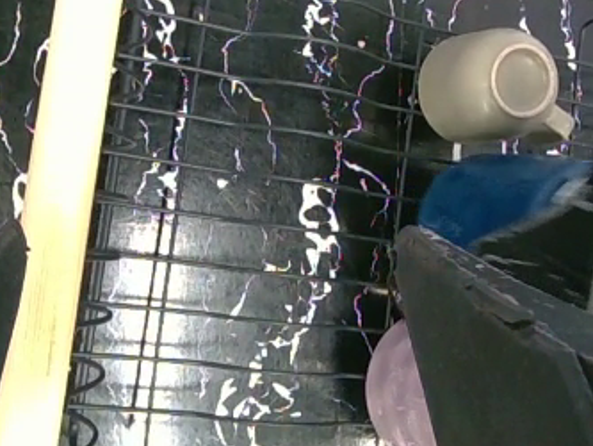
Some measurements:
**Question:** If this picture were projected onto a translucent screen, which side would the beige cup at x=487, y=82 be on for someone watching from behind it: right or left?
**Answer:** left

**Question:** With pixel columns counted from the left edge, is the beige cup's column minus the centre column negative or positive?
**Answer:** positive

